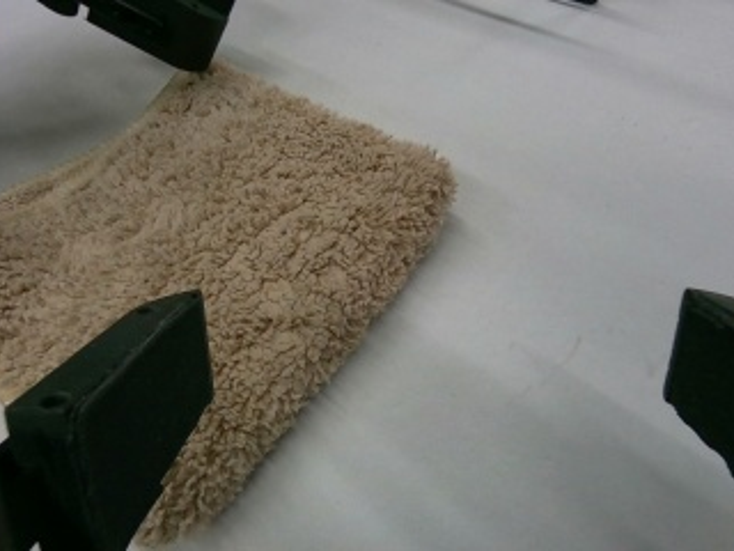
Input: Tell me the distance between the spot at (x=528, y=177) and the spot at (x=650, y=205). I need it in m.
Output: Roughly 0.038 m in a straight line.
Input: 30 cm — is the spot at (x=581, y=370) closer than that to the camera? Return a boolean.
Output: true
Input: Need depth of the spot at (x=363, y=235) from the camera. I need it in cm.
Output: About 14.1 cm from the camera.
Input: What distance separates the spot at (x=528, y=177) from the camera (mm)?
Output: 164 mm.
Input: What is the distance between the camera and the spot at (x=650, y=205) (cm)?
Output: I'd say 14.9 cm.
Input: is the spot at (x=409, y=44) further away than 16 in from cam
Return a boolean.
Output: false
